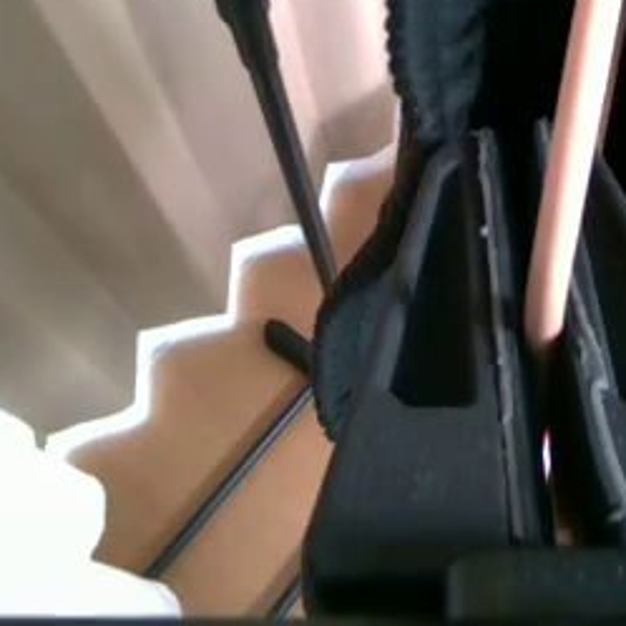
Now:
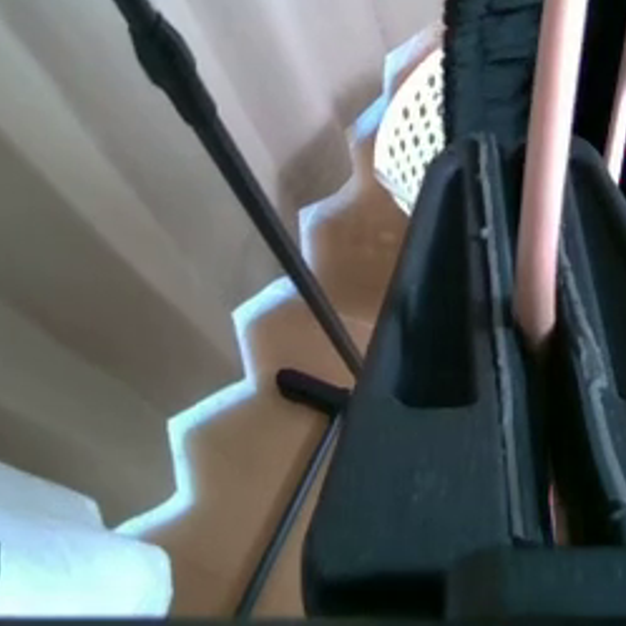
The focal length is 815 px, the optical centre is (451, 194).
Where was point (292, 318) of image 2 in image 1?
[293, 267]
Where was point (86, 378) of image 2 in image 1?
[78, 282]
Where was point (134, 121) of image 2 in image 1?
[189, 41]
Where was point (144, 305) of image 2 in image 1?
[153, 225]
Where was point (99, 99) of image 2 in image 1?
[159, 11]
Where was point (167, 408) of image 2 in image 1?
[150, 329]
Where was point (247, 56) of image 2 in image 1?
[318, 3]
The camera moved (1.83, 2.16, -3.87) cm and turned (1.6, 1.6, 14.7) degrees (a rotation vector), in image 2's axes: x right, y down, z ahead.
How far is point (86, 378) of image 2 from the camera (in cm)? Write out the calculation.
Match in image 1: (78, 282)
Lens distortion: small
Corrected for the turn = (78, 282) rotated by (-1.6, -1.6, -14.7) degrees = (87, 403)
Parallax in y = 403 − 378 = 25 px
Pixels from centre = 403 − 194 = 209 px
Depth = (focal length × move down − pixels from centre × move ahead) / parallax = (815 × 2.16 − 209 × (-3.87)) / 25 = (1760.4 − (-808.83)) / 25 = 2569.23 / 25 = 102.8 cm
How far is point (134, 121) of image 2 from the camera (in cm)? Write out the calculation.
Match in image 1: (189, 41)
Lens distortion: small
Corrected for the turn = (189, 41) rotated by (-1.6, -1.6, -14.7) degrees = (137, 137)
Parallax in y = 137 − 121 = 16 px
Pixels from centre = 137 − 194 = -57 px
Depth = (focal length × move down − pixels from centre × move ahead) / parallax = (815 × 2.16 − (-57) × (-3.87)) / 16 = (1760.4 − 220.59) / 16 = 1539.81 / 16 = 96.2 cm
